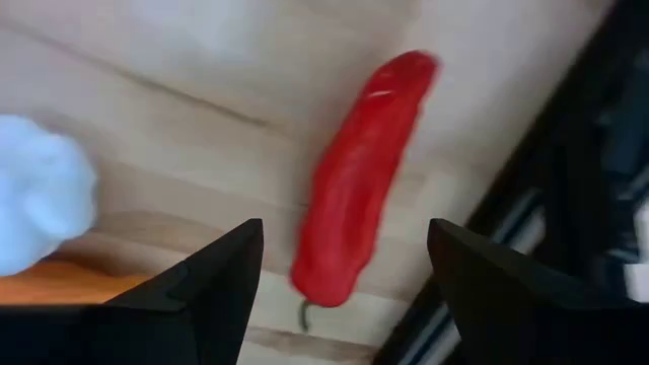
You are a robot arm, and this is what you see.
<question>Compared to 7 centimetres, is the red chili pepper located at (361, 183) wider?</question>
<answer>No.</answer>
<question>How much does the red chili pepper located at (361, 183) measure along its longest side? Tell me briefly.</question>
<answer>Maybe 11.5 centimetres.</answer>
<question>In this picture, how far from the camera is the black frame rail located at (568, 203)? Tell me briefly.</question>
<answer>14.3 centimetres, roughly.</answer>
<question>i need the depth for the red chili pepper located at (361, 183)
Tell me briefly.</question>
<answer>Around 14.0 centimetres.</answer>
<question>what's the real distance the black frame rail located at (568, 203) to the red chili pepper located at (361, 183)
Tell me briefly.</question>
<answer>Approximately 9.2 centimetres.</answer>
